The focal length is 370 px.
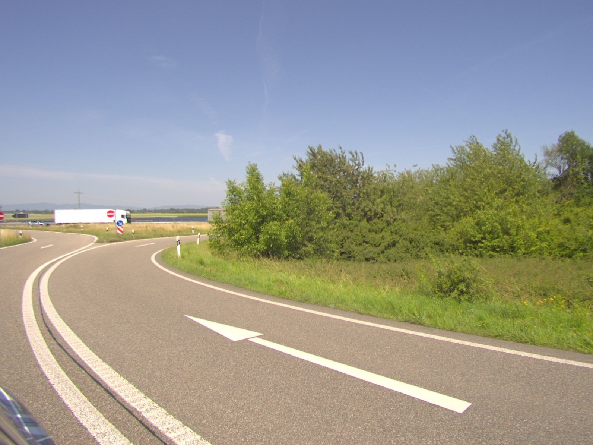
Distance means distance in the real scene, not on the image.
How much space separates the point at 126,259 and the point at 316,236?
381 inches

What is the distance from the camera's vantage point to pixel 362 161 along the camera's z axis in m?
26.9

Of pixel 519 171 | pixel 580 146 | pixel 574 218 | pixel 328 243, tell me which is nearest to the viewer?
pixel 328 243

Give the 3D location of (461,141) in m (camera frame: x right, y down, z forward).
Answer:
(13.74, -6.54, 30.46)

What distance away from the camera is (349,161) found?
92.8 feet

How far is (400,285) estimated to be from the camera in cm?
979

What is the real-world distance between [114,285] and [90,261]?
8628 mm

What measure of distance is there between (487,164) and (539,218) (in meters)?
6.45

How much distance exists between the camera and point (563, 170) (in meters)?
59.3

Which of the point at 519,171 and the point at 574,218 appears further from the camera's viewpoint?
the point at 519,171

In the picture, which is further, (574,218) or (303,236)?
(574,218)

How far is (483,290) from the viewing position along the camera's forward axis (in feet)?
24.7

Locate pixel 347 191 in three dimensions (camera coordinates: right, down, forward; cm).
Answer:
(380, -225, 2755)

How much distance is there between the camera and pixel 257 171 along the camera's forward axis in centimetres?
1837

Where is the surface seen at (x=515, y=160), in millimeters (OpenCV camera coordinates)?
(15664, -4266, 26056)

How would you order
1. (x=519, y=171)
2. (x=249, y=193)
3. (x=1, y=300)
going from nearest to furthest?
1. (x=1, y=300)
2. (x=249, y=193)
3. (x=519, y=171)

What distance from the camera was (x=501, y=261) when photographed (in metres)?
16.5

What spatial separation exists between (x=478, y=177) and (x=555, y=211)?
249 inches

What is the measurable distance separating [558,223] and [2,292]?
26720 mm

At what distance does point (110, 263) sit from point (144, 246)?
15207 mm

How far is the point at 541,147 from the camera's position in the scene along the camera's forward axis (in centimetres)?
6312

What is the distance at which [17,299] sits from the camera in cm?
806

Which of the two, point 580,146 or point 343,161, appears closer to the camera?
point 343,161
